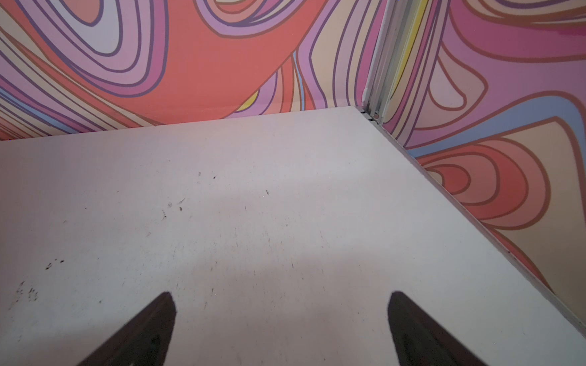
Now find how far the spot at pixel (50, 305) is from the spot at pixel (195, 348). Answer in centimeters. 12.3 cm
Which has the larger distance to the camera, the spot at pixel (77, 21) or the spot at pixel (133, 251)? the spot at pixel (77, 21)
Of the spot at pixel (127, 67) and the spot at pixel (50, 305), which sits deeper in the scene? the spot at pixel (127, 67)
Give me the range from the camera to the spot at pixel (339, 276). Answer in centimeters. 19.9 cm
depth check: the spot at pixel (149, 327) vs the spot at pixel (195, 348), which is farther the spot at pixel (195, 348)
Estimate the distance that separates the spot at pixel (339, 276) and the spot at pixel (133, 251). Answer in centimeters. 18.9 cm
